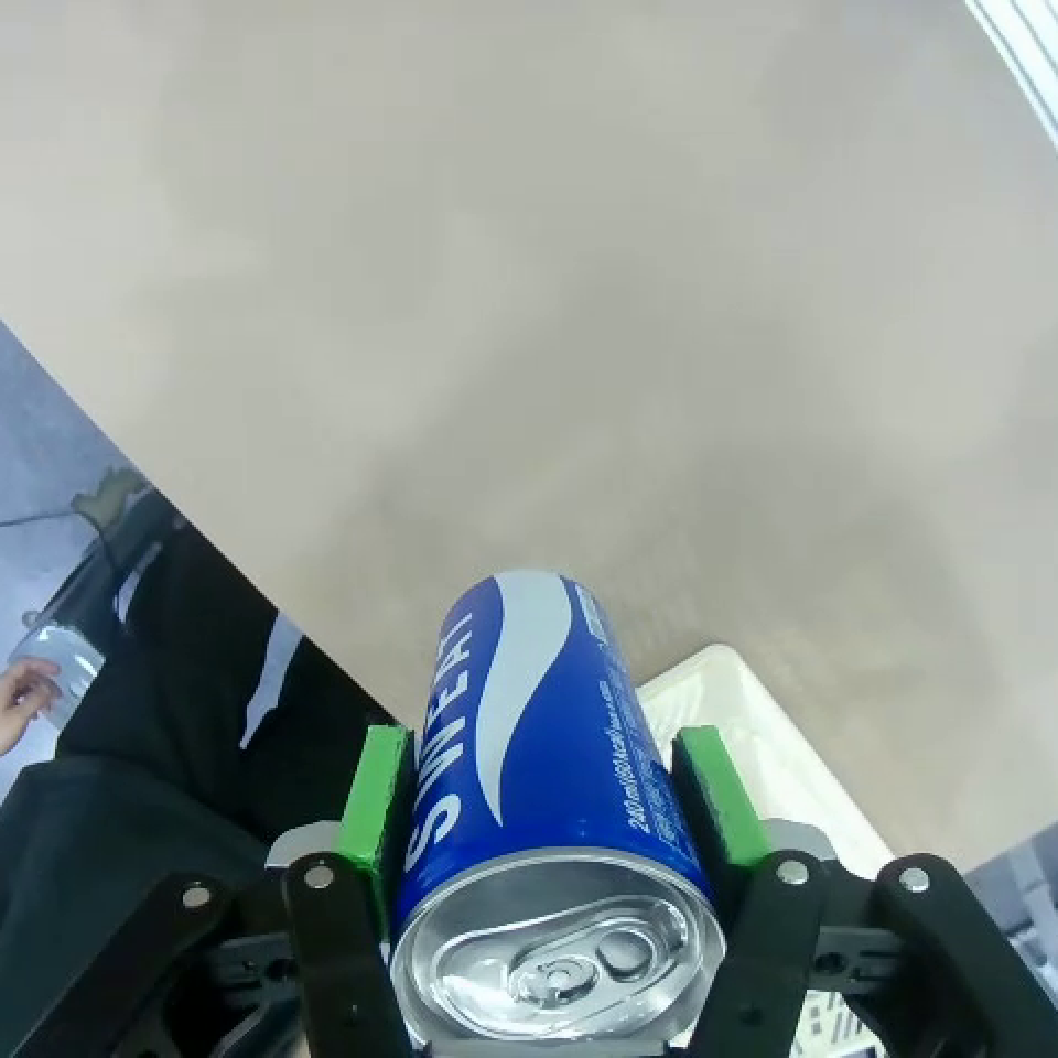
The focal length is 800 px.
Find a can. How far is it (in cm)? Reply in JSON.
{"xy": [556, 920], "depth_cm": 10.1}
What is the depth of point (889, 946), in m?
0.09
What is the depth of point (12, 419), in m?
1.55
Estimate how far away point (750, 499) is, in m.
0.47
